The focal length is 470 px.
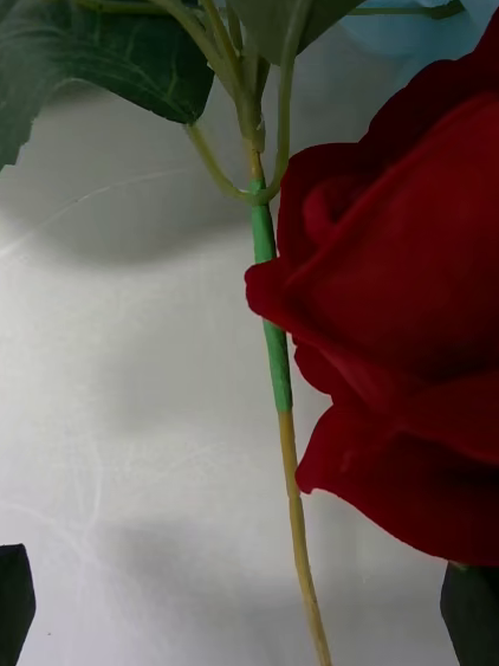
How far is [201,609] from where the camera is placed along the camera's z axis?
0.469 feet

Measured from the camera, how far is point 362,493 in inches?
2.65

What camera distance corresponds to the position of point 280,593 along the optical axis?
0.456 feet

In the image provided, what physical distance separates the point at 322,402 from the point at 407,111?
0.249 feet

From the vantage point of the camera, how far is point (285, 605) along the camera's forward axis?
0.139 m

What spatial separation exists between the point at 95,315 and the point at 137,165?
0.044 m

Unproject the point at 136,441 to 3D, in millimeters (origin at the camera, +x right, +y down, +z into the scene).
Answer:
(-34, 33, 138)

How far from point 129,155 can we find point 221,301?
0.048m

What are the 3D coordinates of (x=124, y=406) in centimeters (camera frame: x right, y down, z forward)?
(-3.7, 2.2, 13.7)

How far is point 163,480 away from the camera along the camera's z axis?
0.139m

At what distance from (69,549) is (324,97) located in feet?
0.503

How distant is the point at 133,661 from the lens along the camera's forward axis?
148 millimetres

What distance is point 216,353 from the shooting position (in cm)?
13.2

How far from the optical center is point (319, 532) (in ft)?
0.443

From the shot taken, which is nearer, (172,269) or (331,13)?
(331,13)

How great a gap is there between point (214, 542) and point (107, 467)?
4.0cm

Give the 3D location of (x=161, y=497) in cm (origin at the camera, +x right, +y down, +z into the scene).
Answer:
(-2.7, 5.0, 14.0)

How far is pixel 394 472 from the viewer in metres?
0.067

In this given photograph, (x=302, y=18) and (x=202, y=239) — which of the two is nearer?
(x=302, y=18)

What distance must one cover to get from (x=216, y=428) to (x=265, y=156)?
7.7 centimetres

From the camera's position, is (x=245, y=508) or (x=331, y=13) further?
(x=245, y=508)
